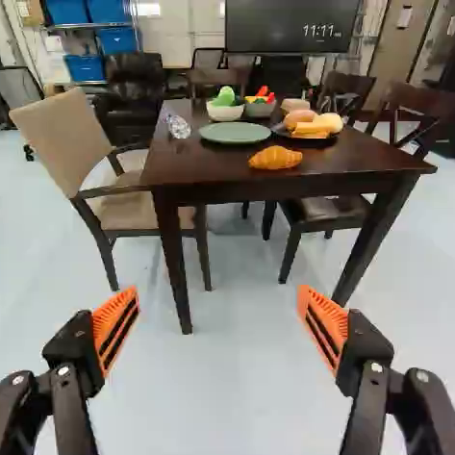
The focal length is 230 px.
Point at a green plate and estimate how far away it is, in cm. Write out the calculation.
Position in the image: (226, 132)
Edges: (199, 133), (270, 133)
Span in the image = 270 − 199 = 71 px
Real span ≈ 25.1 cm
Distance from the camera = focal length × real span ÷ span in the image = 230 × 25.1 ÷ 71 = 81.3 cm
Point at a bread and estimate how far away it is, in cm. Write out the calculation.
Position in the image: (297, 115)
Edges: (284, 124), (313, 111)
Span in the image = √((313 − 284)² + (124 − 111)²) = 32 px
Real span ≈ 11.4 cm
Distance from the camera = focal length × real span ÷ span in the image = 230 × 11.4 ÷ 32 = 81.9 cm
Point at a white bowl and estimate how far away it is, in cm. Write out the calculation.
Position in the image: (218, 113)
Edges: (207, 111), (241, 113)
Span in the image = √((241 − 207)² + (113 − 111)²) = 34 px
Real span ≈ 14.5 cm
Distance from the camera = focal length × real span ÷ span in the image = 230 × 14.5 ÷ 34 = 98.1 cm
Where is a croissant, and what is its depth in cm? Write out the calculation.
Position in the image: (276, 158)
Edges: (251, 157), (301, 157)
Span in the image = 301 − 251 = 50 px
Real span ≈ 13.3 cm
Distance from the camera = focal length × real span ÷ span in the image = 230 × 13.3 ÷ 50 = 61.2 cm
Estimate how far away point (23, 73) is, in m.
2.079
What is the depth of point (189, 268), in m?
1.291
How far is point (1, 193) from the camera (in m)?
1.952
